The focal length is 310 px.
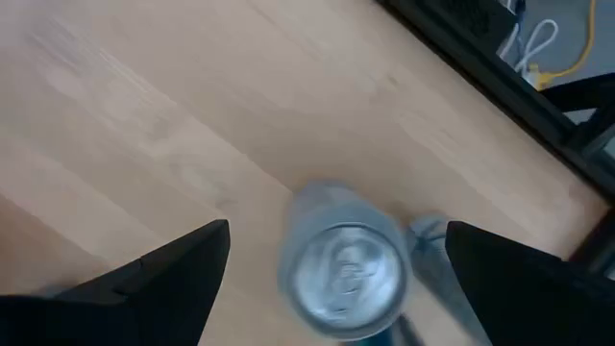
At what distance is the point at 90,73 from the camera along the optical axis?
0.234 m

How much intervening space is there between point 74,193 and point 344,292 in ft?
0.750

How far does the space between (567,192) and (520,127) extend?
0.230 ft

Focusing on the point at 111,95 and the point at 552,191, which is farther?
the point at 552,191

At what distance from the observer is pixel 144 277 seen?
0.064 m

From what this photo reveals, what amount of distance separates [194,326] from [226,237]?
2.9 cm

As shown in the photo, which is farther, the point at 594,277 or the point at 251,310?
the point at 251,310

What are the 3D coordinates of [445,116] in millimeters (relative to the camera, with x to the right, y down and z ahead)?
(111, -47, 249)

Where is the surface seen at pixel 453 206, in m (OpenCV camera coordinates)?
(0.120, 0.026, 0.256)

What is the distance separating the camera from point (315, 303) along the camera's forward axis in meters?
0.138

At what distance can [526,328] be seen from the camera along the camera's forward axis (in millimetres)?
72

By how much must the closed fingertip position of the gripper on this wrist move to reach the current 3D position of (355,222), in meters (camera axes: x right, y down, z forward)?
(0.010, 0.002, 0.028)

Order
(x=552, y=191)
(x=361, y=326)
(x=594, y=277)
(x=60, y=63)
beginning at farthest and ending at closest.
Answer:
(x=552, y=191), (x=60, y=63), (x=361, y=326), (x=594, y=277)

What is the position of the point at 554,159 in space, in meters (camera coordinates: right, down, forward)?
(0.205, -0.013, 0.256)

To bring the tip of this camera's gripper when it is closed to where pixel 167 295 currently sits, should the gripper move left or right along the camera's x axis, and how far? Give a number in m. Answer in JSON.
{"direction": "left", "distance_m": 0.042}

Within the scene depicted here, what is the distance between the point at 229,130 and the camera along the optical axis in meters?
0.243

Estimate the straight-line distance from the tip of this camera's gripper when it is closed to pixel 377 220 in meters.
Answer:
0.038

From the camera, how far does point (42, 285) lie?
249 millimetres

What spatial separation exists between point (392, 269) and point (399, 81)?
0.529 ft

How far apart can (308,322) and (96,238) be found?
0.660ft

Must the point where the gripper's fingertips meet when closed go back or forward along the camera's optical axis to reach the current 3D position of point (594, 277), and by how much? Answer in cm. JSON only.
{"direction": "back", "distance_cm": 4.3}

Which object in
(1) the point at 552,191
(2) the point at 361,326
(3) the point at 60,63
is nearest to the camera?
(2) the point at 361,326

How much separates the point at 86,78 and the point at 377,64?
0.223 m

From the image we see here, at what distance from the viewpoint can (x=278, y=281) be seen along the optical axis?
25.6 centimetres

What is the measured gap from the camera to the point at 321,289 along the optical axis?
0.137 metres

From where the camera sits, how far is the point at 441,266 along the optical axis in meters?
0.200
